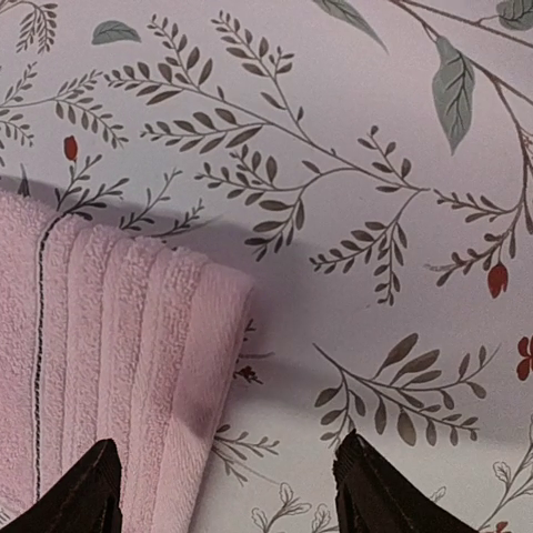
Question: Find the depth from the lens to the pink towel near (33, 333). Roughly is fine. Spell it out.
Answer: Five inches

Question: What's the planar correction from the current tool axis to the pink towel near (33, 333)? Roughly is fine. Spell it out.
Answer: Three inches to the left, then zero inches up

